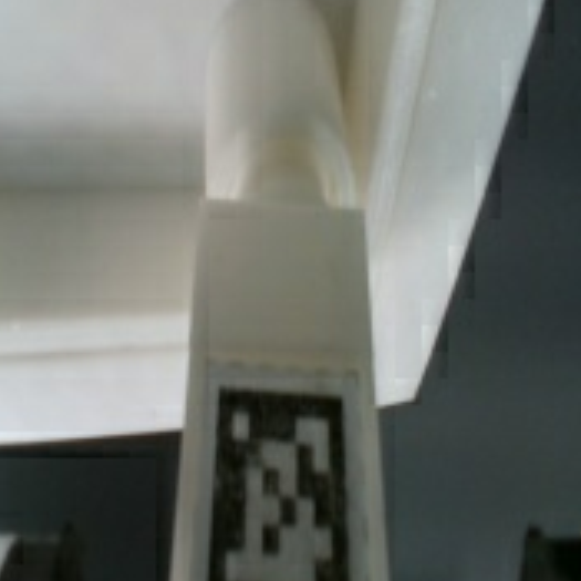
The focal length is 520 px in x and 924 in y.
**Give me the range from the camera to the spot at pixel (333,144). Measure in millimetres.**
109

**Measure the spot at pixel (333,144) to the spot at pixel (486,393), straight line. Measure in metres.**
0.137

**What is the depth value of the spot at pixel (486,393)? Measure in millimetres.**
219

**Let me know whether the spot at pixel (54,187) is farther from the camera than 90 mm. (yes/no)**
Yes.

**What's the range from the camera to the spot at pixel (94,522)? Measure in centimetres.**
22.4

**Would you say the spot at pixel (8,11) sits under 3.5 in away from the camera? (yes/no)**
No.

